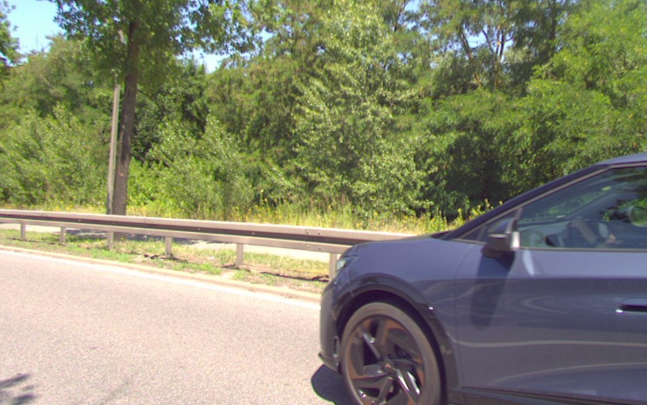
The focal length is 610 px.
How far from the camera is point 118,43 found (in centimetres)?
1292

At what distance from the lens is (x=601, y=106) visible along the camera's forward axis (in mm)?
13996

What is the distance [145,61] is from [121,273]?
8014mm

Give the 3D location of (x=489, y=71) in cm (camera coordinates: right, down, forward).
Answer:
(720, -549, 2584)

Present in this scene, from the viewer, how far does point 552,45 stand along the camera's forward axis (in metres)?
20.5

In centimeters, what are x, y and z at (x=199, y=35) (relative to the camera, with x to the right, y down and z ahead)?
(-279, -366, 1386)

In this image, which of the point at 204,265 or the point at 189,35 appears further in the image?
the point at 189,35

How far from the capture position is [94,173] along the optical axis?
33.2 meters

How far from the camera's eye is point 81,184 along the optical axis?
29.5m

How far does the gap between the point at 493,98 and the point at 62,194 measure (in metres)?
20.5

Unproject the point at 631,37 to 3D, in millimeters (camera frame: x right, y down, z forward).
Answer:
(8225, -4271, 15633)

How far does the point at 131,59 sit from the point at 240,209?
8.57m

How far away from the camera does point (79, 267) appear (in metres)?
10.7

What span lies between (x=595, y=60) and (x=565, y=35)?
2472mm

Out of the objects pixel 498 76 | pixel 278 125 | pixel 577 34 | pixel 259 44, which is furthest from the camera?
pixel 278 125

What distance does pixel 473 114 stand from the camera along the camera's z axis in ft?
61.1

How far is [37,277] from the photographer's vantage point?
31.9 feet

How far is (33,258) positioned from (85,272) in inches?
102

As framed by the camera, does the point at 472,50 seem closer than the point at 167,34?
No

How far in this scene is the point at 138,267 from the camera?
401 inches

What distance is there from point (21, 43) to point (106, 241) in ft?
36.5

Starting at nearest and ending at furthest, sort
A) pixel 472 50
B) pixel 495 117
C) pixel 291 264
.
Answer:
1. pixel 291 264
2. pixel 495 117
3. pixel 472 50

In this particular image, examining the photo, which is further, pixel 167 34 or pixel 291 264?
pixel 167 34
